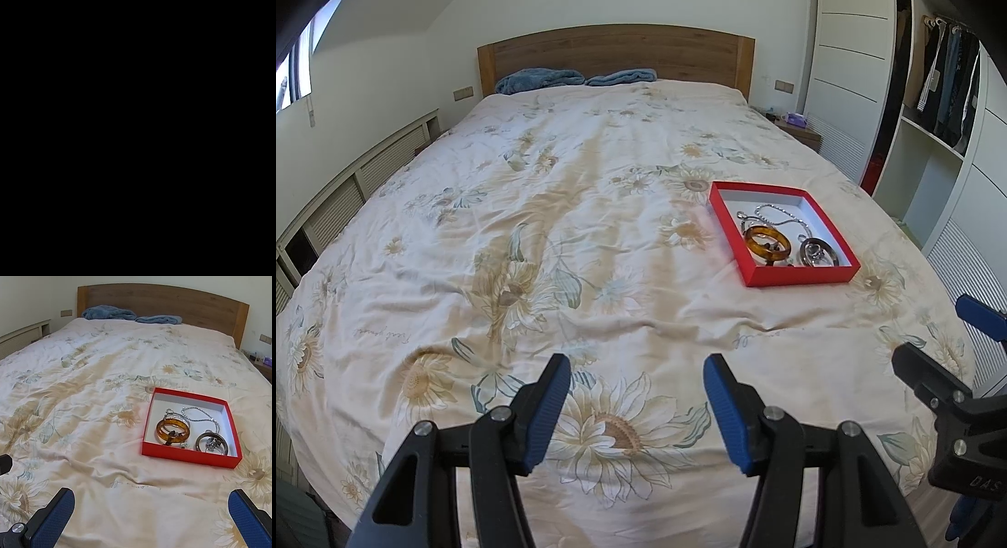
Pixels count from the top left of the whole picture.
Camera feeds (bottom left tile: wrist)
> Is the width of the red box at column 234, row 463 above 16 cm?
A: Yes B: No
A
